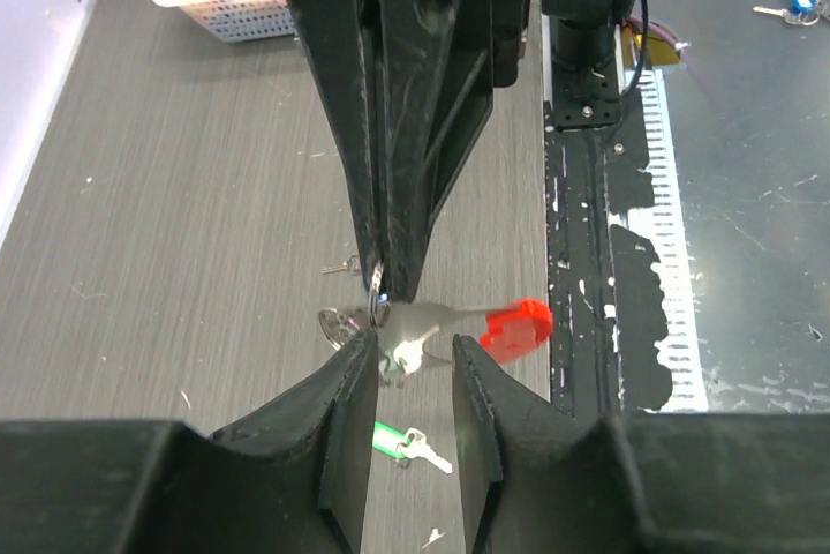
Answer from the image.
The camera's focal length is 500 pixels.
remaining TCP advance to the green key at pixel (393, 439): 101 millimetres.
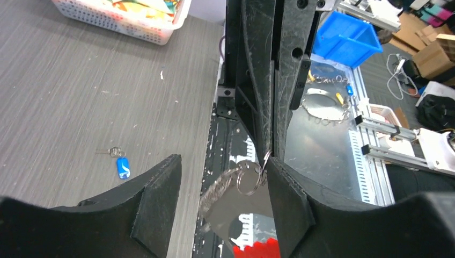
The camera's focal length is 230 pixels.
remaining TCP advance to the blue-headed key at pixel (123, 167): 170 millimetres.
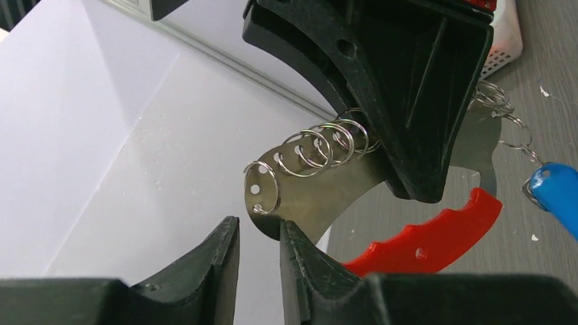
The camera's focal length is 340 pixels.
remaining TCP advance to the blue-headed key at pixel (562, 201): 21 millimetres.
